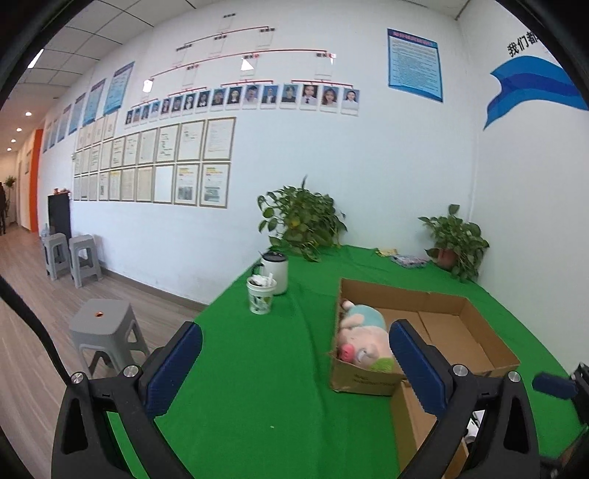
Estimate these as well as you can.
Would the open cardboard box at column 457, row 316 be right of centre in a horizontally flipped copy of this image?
no
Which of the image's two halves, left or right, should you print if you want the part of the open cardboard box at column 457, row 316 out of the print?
left
